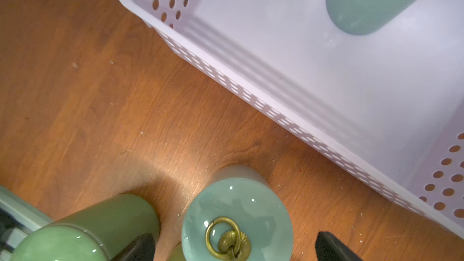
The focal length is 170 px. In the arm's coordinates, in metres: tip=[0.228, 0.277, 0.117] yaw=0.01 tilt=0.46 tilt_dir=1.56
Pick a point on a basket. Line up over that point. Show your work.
Basket: pixel (382, 97)
Where the gripper would land: (237, 233)
Gap right in the picture ≈ 0.167 m
Gap up in the picture ≈ 0.104 m
Picture right, in the arm's axes = (cos(yaw), sin(yaw)) = (cos(0.01), sin(0.01)) = (1.000, 0.010)
Picture up, in the arm's axes = (-sin(yaw), cos(yaw)) = (-0.010, 1.000)
Move = gap right × picture right + gap up × picture up = 0.167 × (1.000, 0.010) + 0.104 × (-0.010, 1.000) = (0.166, 0.106) m
New position = tip + move = (0.228, 0.277) + (0.166, 0.106) = (0.394, 0.383) m
Length of the move = √(0.166² + 0.106²) = 0.197 m
Already lined up (within 0.02 m)? 0.197 ≥ 0.02, so no
